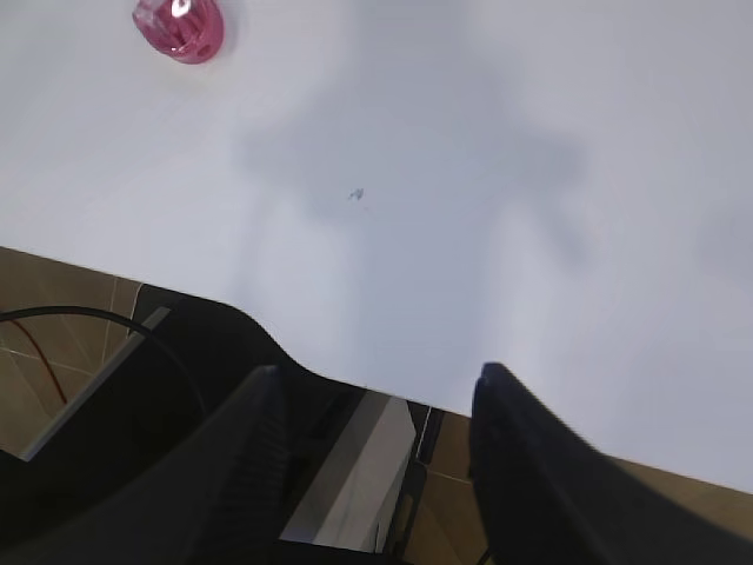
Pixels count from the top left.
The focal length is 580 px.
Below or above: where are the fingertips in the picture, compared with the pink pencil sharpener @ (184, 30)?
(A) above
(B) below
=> (B) below
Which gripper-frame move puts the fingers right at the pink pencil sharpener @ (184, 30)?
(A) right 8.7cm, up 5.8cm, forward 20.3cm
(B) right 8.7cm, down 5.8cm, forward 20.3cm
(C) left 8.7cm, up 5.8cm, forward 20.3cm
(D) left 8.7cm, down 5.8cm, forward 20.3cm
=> (C) left 8.7cm, up 5.8cm, forward 20.3cm
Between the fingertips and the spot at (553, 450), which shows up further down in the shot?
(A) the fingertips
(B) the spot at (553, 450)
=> (B) the spot at (553, 450)
